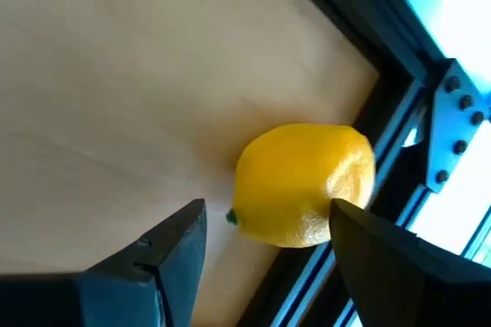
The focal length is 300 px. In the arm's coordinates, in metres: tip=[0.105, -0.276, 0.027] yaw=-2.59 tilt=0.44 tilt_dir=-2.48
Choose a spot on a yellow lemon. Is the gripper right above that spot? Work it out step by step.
Yellow lemon: pixel (305, 185)
Going straight down, the gripper lands at: (267, 212)
Error right in the picture ~ 0.012 m
Error up in the picture ~ 0.010 m
Picture right, in the arm's axes = (cos(yaw), sin(yaw)) = (cos(-2.59), sin(-2.59)) = (-0.852, -0.524)
Picture up, in the arm's axes = (-sin(yaw), cos(yaw)) = (0.524, -0.852)
Move = error right * picture right + error up * picture up = 0.012 * (-0.852, -0.524) + 0.010 * (0.524, -0.852) = (-0.005, -0.015) m
Target = tip + move = (0.105, -0.276) + (-0.005, -0.015) = (0.100, -0.291) m
Distance to move = sqrt((-0.005)**2 + (-0.015)**2) = 0.016 m
Lined up (within 0.02 m)? 0.016 < 0.02, so yes
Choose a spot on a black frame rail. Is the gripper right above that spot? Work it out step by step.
Black frame rail: pixel (408, 109)
Going straight down, the gripper lands at: (267, 212)
Error right in the picture ~ 0.093 m
Error up in the picture ~ 0.029 m
Picture right, in the arm's axes = (cos(yaw), sin(yaw)) = (cos(-2.59), sin(-2.59)) = (-0.852, -0.524)
Picture up, in the arm's axes = (-sin(yaw), cos(yaw)) = (0.524, -0.852)
Move = error right * picture right + error up * picture up = 0.093 * (-0.852, -0.524) + 0.029 * (0.524, -0.852) = (-0.064, -0.073) m
Target = tip + move = (0.105, -0.276) + (-0.064, -0.073) = (0.041, -0.349) m
Distance to move = sqrt((-0.064)**2 + (-0.073)**2) = 0.097 m
Lined up (within 0.02 m)? 0.097 >= 0.02, so no
